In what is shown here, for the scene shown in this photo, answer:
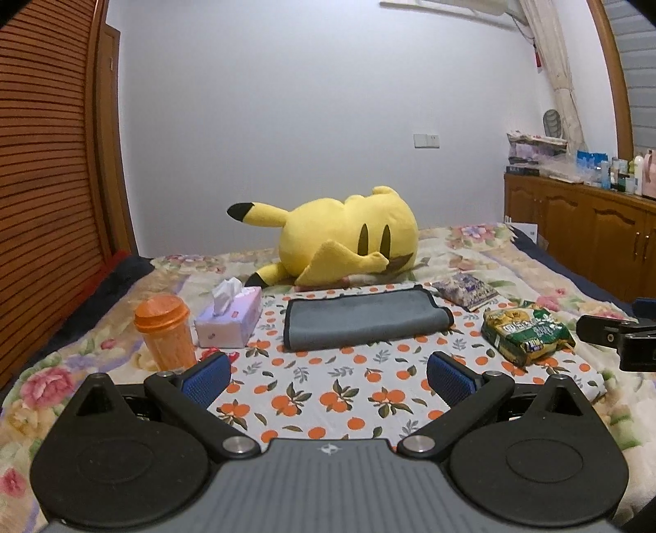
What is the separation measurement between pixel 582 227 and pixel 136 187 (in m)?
2.638

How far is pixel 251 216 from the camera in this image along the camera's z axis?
30.38 inches

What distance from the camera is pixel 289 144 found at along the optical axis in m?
1.662

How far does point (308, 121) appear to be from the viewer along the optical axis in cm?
162.0

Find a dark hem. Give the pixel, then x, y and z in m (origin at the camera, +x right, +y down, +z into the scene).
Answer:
(360, 294), at (0.068, 0.023, 0.701)

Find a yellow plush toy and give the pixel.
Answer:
[348,242]

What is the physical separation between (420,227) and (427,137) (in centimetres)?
59.1

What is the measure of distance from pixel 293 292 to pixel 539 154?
1764 millimetres

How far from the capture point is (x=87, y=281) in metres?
0.704

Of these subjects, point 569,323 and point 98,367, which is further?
point 569,323

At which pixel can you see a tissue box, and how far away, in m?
(229,316), 0.508 m

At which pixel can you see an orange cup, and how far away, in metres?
(166, 332), 0.349 metres

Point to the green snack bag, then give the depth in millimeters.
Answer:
(526, 332), 409 millimeters

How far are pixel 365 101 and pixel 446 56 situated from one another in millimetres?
686

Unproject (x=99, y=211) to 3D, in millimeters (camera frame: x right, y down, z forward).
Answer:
(-756, -238, 766)

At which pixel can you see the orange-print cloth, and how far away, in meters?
(328, 394), 0.394 meters

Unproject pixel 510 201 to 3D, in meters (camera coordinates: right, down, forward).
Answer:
(1.233, -0.568, 1.785)

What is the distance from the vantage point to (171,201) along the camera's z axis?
5.633 ft

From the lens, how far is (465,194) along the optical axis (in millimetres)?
1833

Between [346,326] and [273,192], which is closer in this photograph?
[346,326]

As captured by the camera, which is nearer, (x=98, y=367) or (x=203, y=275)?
(x=98, y=367)

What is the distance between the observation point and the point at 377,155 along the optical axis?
5.645 feet

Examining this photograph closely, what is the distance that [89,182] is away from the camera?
2.306 feet
